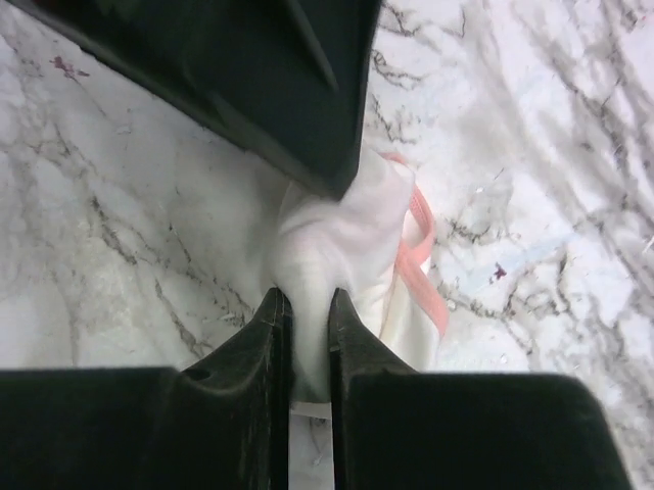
Q1. Can you tell me whether pixel 309,194 or pixel 361,36 is closer to the camera? Reply in plain English.
A1. For pixel 309,194 versus pixel 361,36, closer to the camera is pixel 361,36.

Q2. Is pixel 326,177 nearer to the camera than pixel 383,31, or the other way round? Reply in plain English.
A2. Looking at pixel 383,31 and pixel 326,177, the camera sits closer to pixel 326,177.

Q3. Pixel 383,31 to pixel 413,270, how far? Reply in plain English.
A3. In the real scene, pixel 383,31 and pixel 413,270 are separated by 11.6 centimeters, point to point.

Q4. I wonder if pixel 413,270 is further away from the camera than pixel 304,127. (Y/N)
A4. Y

Q5. Quick one: depth of pixel 393,195? Reply in plain English.
A5. The camera is separated from pixel 393,195 by 14.4 centimeters.

